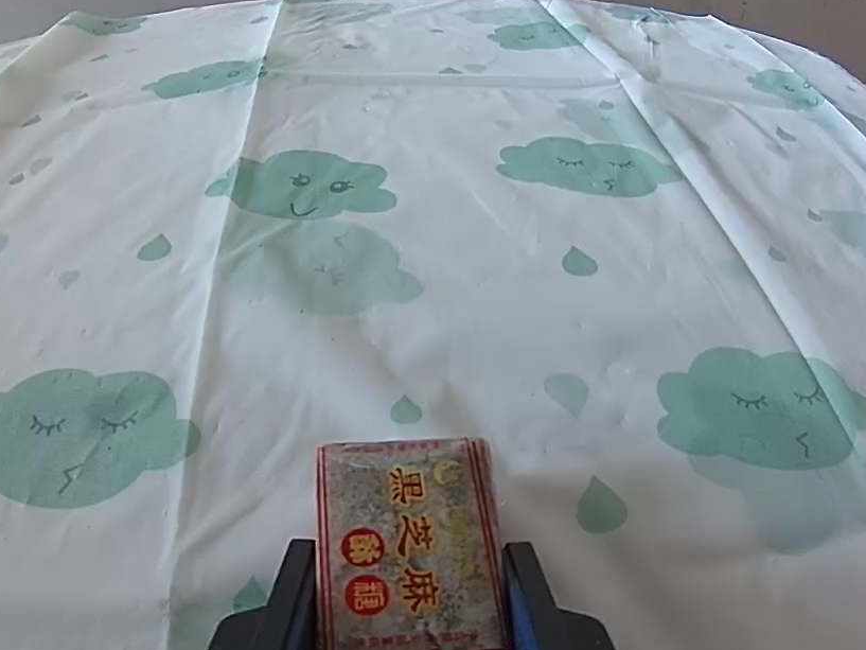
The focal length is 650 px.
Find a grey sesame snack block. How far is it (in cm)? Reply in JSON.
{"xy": [413, 638], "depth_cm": 10.0}
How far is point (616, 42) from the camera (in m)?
0.334
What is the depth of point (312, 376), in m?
0.165
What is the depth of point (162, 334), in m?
0.175
